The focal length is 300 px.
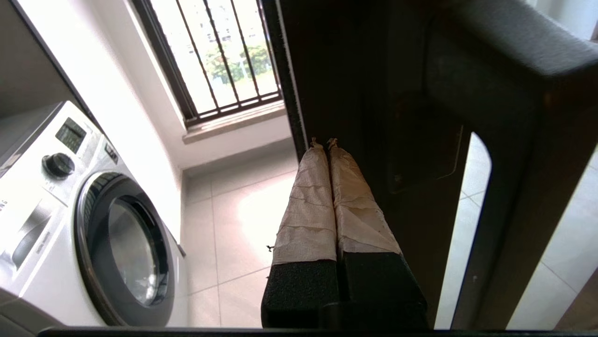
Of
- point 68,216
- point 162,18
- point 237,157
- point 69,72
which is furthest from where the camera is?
point 237,157

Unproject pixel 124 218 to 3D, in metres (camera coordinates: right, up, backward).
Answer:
(-0.525, -0.133, -0.898)

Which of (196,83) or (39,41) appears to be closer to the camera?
(39,41)

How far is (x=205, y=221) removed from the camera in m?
1.608

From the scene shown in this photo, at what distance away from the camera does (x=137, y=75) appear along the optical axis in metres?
1.513

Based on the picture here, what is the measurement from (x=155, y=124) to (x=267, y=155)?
0.674m

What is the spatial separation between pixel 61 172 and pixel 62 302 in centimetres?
27.4

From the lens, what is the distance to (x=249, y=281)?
4.259ft

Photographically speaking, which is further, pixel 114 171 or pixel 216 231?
pixel 216 231

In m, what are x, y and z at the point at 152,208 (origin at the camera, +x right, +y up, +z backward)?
(-0.520, -0.121, -1.063)

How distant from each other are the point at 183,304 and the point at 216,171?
34.94 inches

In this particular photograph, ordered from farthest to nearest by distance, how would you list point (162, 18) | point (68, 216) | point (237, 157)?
1. point (237, 157)
2. point (162, 18)
3. point (68, 216)

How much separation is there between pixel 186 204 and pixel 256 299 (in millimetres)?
762

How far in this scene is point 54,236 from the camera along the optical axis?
1.944 ft

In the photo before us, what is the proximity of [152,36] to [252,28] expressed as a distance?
0.518 meters

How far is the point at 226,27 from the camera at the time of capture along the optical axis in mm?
1619

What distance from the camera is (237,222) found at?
61.80 inches

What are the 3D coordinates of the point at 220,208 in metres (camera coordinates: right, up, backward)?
(-0.436, -0.193, -1.665)

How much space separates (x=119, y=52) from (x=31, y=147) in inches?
38.16

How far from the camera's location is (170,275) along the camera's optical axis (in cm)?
104.7

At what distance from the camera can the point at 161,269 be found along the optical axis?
101.9cm

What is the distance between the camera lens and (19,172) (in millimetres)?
568
